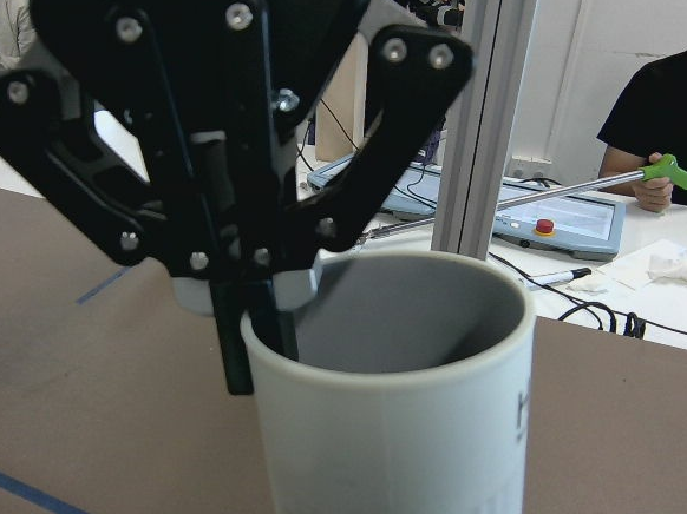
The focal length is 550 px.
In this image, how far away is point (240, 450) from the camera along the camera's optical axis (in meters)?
0.459

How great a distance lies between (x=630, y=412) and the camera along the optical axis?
1.690 ft

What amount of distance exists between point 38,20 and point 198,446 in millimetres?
396

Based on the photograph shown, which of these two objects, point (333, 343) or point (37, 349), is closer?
point (333, 343)

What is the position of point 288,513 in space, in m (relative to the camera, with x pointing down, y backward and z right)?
(0.080, -0.171, -0.017)

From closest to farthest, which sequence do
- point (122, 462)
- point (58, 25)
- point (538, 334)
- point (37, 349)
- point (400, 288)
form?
point (58, 25)
point (400, 288)
point (122, 462)
point (37, 349)
point (538, 334)

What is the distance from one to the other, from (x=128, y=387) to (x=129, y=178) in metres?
0.390

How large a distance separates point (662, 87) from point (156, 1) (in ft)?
4.789

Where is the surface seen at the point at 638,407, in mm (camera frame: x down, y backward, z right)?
(142, -521, 278)

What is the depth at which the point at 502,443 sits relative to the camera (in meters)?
0.158

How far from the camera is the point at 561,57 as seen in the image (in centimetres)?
218.8

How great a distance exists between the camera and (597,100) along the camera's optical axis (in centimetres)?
221.8

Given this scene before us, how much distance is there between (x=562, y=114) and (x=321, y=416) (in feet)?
7.918

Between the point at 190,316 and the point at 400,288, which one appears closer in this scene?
the point at 400,288

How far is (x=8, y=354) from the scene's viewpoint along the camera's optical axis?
0.547 meters

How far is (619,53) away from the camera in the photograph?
2.118m

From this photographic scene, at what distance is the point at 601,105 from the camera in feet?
7.287

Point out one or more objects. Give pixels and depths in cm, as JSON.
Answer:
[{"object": "cup", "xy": [404, 437], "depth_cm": 14.4}]
